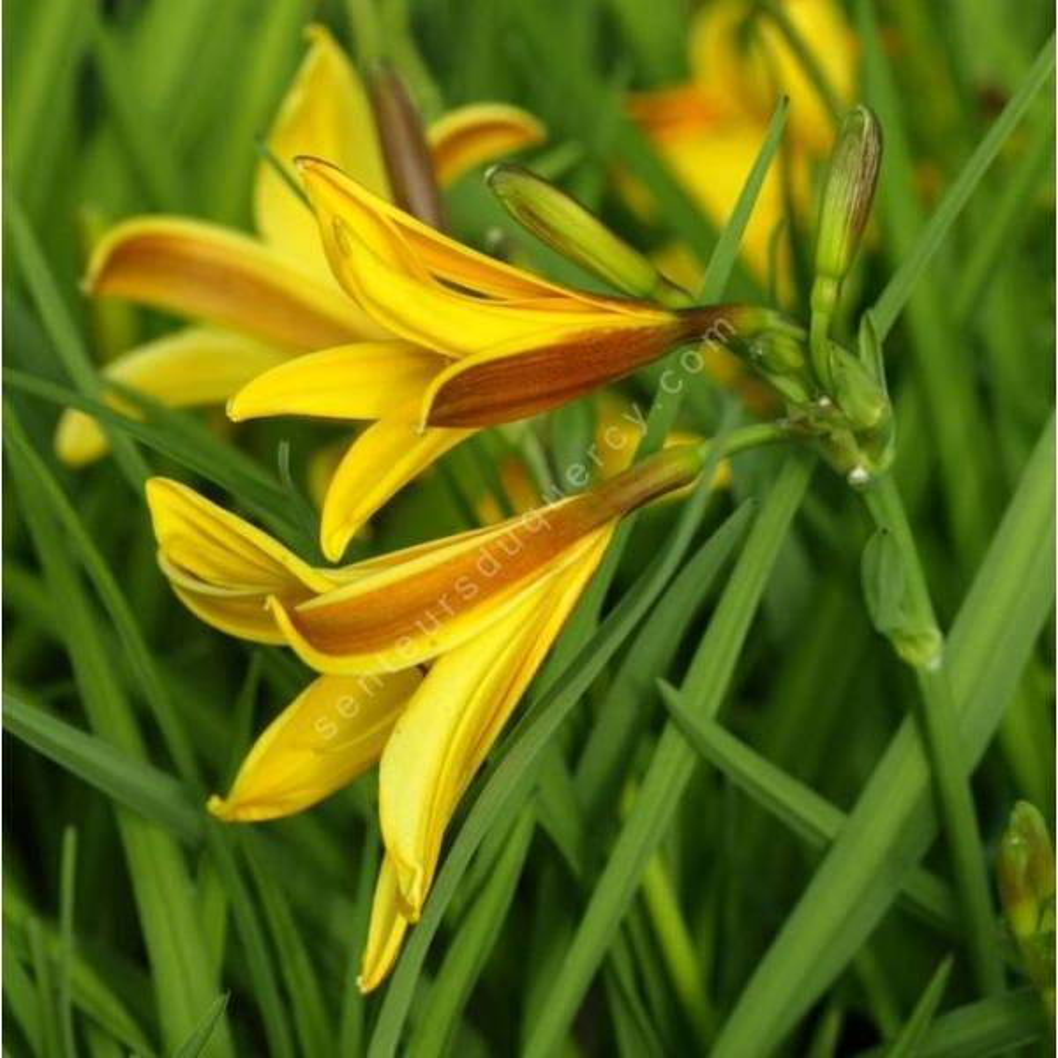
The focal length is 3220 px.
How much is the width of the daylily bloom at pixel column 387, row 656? 2.1 in
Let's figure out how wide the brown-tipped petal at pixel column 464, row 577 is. 0.4 in
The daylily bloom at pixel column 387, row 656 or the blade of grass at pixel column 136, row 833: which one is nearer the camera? the daylily bloom
